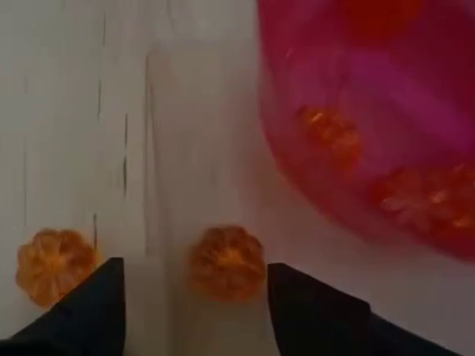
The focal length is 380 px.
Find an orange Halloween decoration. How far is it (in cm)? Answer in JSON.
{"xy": [57, 259], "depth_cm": 11.4}
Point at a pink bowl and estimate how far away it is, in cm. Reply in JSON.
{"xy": [436, 92], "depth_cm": 13.0}
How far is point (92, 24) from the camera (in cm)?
13.4
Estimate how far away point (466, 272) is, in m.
0.12
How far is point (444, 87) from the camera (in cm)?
13.0
